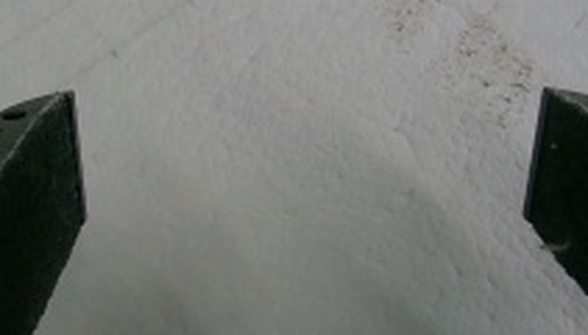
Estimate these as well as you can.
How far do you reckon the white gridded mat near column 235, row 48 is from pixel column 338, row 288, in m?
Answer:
That's roughly 0.061 m.
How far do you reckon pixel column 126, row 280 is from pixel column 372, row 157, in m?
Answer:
That's roughly 0.057 m.
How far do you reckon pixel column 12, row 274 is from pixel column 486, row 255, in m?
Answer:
That's roughly 0.090 m.
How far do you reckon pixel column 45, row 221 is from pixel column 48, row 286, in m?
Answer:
That's roughly 0.009 m.
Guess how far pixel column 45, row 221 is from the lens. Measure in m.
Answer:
It's 0.081 m away.
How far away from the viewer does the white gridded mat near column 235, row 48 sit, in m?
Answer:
Approximately 0.145 m.
